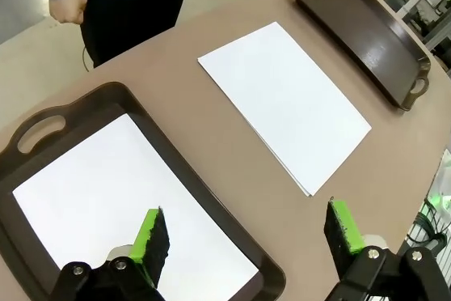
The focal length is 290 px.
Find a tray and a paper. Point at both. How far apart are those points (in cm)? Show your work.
Tray: pixel (361, 26), depth ≈ 67.6 cm
Paper: pixel (305, 120), depth ≈ 50.6 cm
Difference in the image plane ≈ 31.9 cm
Depth difference = 67.6 − 50.6 = 17.0 cm
Straight-line distance = √(difference in the image plane² + depth difference²) = √(31.9² + 17.0²) = 36.1 cm
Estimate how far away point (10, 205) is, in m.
0.309
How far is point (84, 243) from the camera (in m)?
0.323
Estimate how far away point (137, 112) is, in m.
0.407
